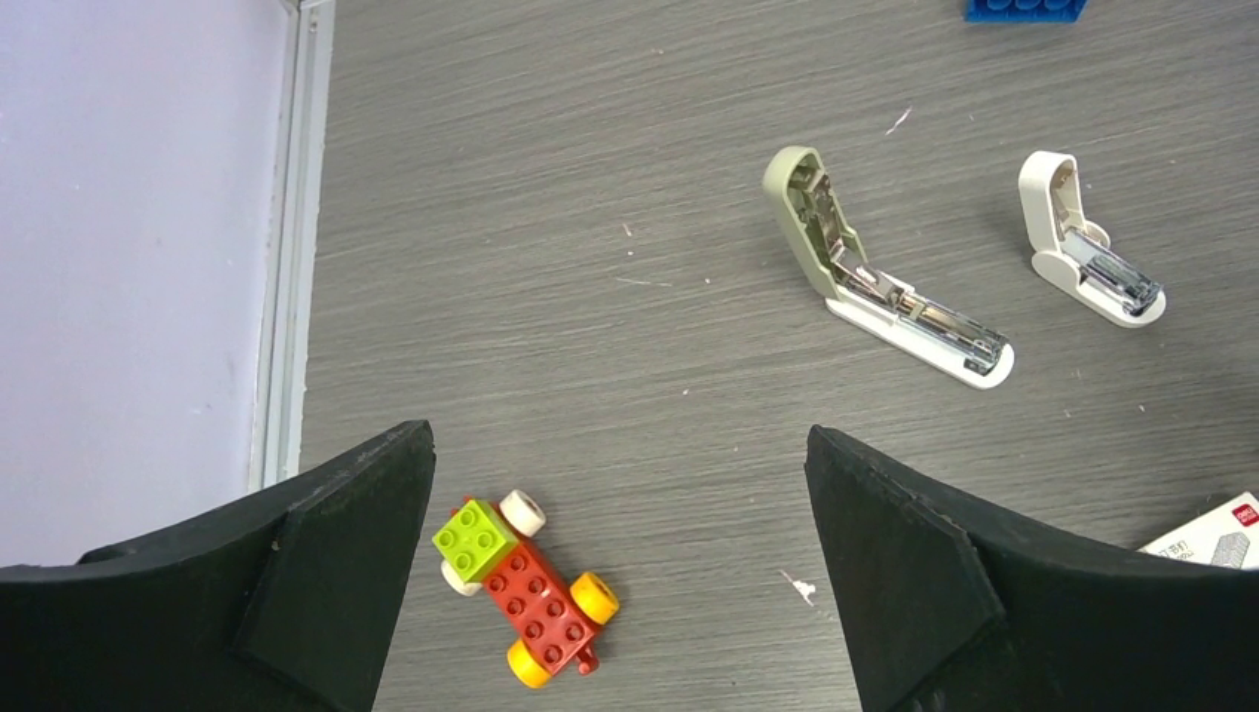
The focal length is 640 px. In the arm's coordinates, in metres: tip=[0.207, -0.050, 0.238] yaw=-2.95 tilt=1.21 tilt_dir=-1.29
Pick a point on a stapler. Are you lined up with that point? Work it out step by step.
Stapler: pixel (888, 281)
Going straight down, the gripper lands at: (716, 517)
Error right in the image ≈ 0.102 m
Error up in the image ≈ 0.118 m
Image right, in the arm's axes = (cos(yaw), sin(yaw)) = (cos(-2.95), sin(-2.95)) = (-0.982, -0.190)
Image up, in the arm's axes = (-sin(yaw), cos(yaw)) = (0.190, -0.982)
Move = error right · image right + error up · image up = 0.102 · (-0.982, -0.190) + 0.118 · (0.190, -0.982) = (-0.078, -0.135) m
Goal = tip + move = (0.207, -0.050) + (-0.078, -0.135) = (0.129, -0.185) m
Distance to move = √((-0.078)² + (-0.135)²) = 0.156 m
Lined up (within 0.02 m)? 0.156 ≥ 0.02, so no
